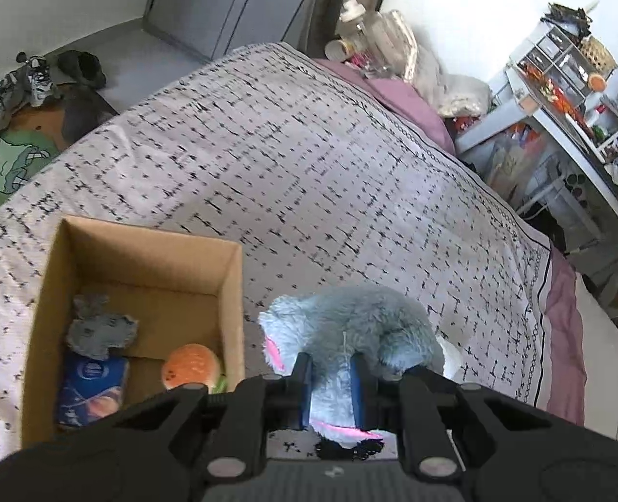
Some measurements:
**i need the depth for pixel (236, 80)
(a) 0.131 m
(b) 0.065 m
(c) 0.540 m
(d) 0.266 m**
(c)

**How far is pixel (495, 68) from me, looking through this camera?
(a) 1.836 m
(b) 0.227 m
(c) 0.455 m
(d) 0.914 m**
(d)

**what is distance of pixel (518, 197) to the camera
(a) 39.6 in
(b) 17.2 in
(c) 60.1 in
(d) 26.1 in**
(a)

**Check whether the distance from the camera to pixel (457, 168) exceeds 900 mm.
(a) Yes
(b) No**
(b)

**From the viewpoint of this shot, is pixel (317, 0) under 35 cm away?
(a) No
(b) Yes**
(a)

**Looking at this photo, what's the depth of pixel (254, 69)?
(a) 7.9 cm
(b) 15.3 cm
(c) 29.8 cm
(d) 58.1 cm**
(d)

